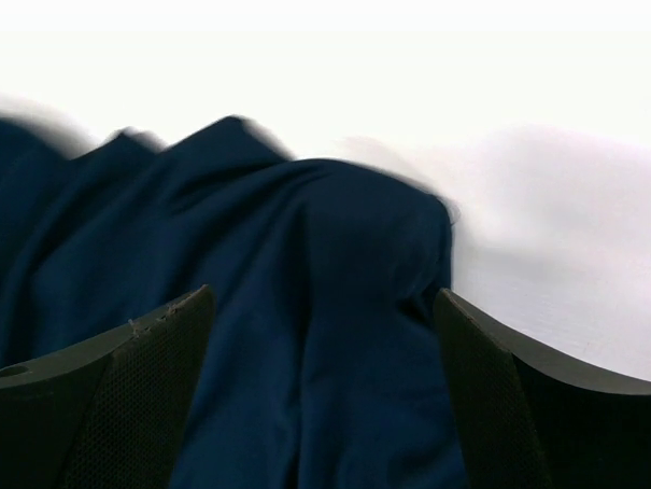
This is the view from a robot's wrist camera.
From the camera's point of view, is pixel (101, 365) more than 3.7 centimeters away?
yes
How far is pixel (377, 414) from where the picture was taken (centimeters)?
21.6 centimeters
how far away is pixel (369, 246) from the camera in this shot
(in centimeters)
19.7 centimeters
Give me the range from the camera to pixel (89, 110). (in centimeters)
23.1 centimeters
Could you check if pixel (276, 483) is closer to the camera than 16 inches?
yes
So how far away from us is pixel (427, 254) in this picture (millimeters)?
192 millimeters
